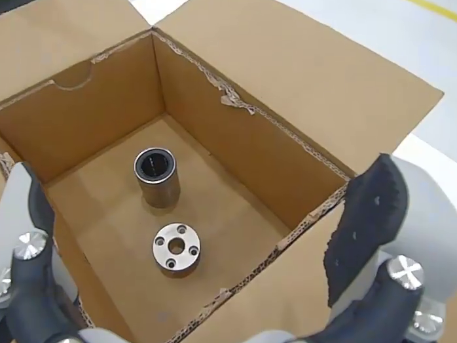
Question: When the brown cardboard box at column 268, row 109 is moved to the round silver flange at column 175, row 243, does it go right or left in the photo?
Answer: Left

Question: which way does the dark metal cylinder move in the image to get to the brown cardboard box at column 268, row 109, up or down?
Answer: Up

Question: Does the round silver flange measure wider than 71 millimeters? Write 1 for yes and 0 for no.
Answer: 0

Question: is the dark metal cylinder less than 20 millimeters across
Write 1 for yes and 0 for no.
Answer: 0

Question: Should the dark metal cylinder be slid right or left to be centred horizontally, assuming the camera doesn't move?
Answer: Right

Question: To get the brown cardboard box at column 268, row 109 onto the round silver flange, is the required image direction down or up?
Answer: Down

